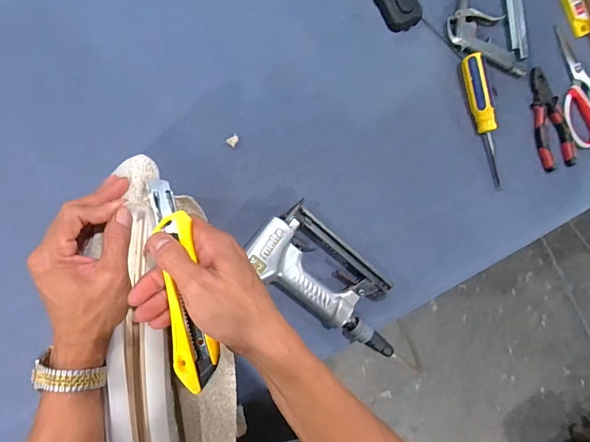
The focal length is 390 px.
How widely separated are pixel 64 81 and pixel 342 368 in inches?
45.95

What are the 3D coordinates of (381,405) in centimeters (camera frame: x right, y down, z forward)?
(29.3, 63.7, 134.5)

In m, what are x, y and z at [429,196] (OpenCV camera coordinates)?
(0.196, -0.036, 0.590)

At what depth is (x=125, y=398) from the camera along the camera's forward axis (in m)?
0.310

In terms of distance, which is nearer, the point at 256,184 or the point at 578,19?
the point at 256,184

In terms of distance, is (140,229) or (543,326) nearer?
(140,229)

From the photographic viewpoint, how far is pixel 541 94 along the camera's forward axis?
62.7cm

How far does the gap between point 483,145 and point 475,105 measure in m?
0.061

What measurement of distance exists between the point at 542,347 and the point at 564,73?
3.813 ft

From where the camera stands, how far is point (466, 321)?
1414 mm

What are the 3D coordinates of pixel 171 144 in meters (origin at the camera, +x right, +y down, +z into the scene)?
(-0.170, -0.105, 0.519)

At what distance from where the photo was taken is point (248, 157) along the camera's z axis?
541mm

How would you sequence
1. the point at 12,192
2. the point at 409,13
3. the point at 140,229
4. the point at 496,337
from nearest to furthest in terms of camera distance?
the point at 140,229 → the point at 12,192 → the point at 409,13 → the point at 496,337

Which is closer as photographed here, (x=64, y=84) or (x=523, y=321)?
(x=64, y=84)

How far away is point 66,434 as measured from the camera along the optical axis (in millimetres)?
273

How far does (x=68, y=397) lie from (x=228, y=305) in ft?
0.494

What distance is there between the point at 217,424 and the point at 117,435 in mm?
87

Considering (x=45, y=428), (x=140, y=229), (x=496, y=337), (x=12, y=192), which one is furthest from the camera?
(x=496, y=337)

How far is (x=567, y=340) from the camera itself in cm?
148.0

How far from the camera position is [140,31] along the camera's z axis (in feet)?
1.705

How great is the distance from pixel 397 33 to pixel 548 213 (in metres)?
0.358

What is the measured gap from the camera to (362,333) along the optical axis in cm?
53.8

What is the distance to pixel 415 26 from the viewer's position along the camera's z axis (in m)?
0.593
